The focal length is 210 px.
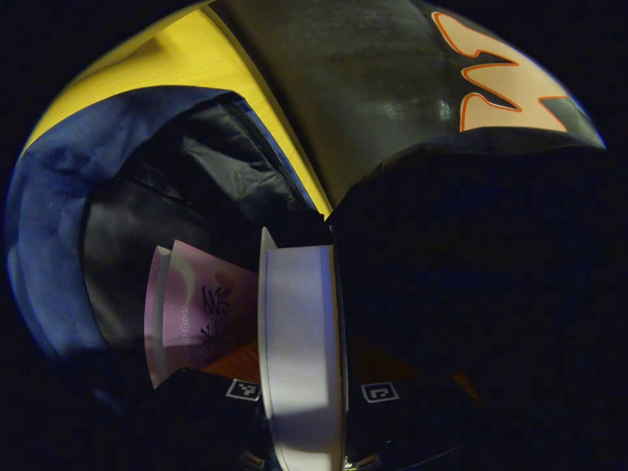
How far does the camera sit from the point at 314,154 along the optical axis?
40.3cm

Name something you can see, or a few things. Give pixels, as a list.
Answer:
- pink book (199, 307)

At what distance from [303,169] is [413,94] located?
0.262m

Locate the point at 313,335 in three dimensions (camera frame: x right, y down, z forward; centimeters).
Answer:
(0.0, 4.8, 7.8)

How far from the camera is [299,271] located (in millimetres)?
91

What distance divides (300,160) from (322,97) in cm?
14.9

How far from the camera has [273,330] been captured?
7.9 cm

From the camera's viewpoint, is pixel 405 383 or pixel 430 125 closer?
pixel 405 383

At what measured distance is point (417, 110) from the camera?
24.9cm

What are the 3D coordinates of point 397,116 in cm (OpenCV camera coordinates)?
(13.7, -22.5, 27.4)

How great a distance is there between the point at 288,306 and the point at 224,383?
51 millimetres

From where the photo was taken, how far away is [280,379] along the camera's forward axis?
6.8 centimetres

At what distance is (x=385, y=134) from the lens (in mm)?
314

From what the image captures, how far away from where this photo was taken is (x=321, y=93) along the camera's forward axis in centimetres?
27.4

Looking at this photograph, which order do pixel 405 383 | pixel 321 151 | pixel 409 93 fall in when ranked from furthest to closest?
pixel 321 151, pixel 409 93, pixel 405 383

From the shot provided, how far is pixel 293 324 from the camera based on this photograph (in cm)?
8.1

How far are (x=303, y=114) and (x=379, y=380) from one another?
41.3 cm

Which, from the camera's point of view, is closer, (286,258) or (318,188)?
(286,258)
